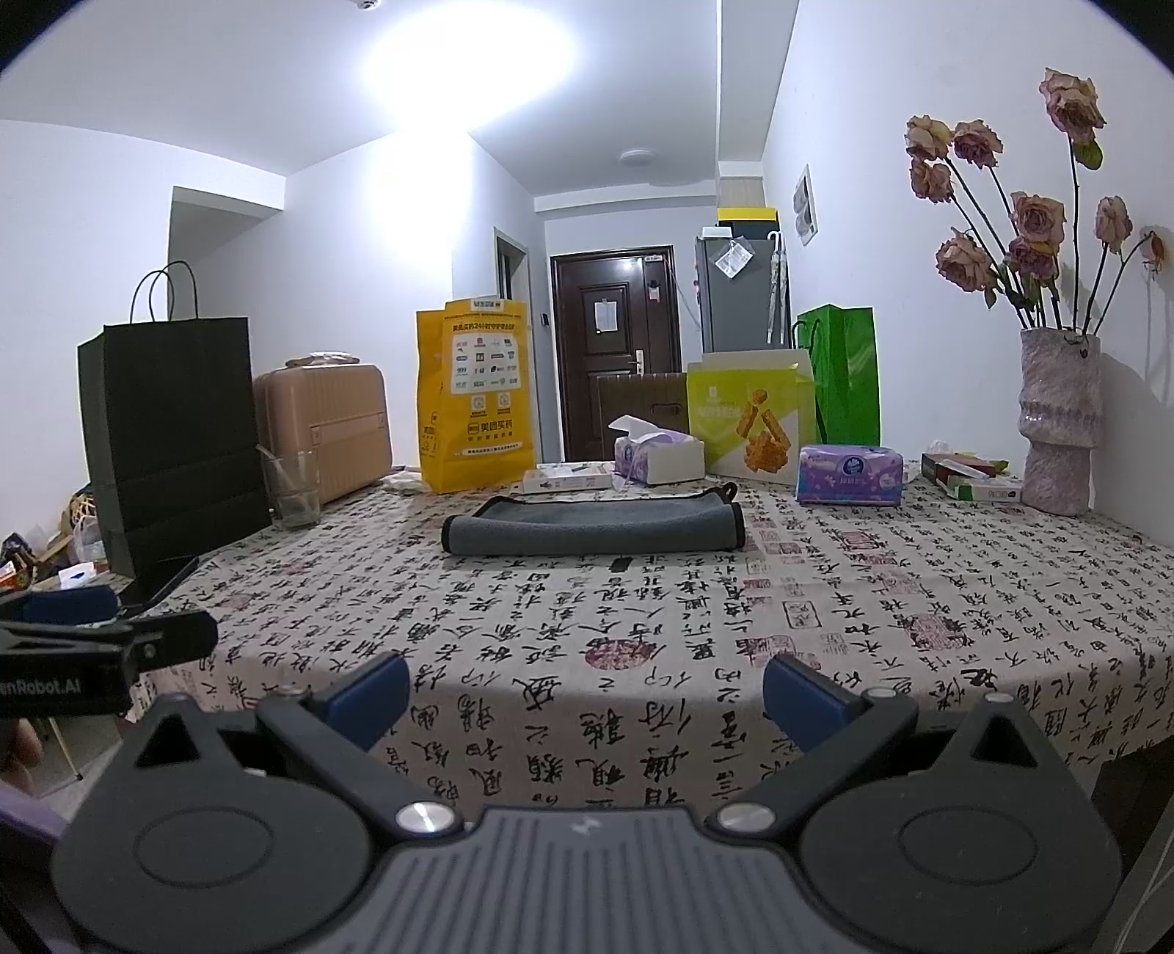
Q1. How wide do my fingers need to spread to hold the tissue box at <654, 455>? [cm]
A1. About 8.4cm across.

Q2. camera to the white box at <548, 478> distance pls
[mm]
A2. 797mm, roughly.

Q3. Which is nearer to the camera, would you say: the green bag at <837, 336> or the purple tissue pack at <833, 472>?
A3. The purple tissue pack is nearer the lens.

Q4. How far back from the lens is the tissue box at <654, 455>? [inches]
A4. Somewhere near 30.7in.

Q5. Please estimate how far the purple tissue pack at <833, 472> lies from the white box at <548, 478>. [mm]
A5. Looks like 402mm.

